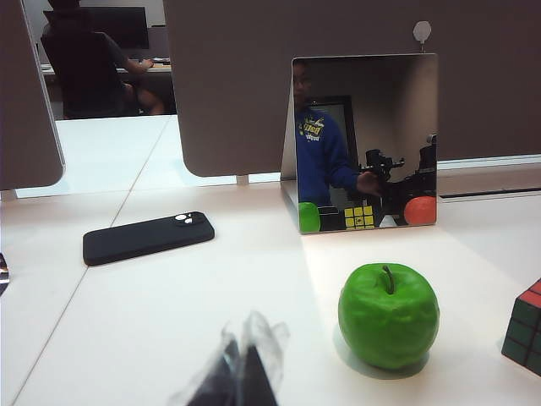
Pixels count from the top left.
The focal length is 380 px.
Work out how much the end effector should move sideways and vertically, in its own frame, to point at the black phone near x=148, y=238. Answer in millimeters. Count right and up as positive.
[-164, -205]

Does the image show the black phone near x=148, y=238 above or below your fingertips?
above

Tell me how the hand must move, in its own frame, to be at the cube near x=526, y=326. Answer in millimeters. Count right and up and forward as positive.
[203, -152, 155]

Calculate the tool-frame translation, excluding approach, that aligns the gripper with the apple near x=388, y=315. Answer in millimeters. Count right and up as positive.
[89, -129]

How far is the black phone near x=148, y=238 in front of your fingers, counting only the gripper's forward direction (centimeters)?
35.4

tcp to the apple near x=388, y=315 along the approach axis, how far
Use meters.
0.143

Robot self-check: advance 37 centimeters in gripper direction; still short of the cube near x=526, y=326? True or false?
false

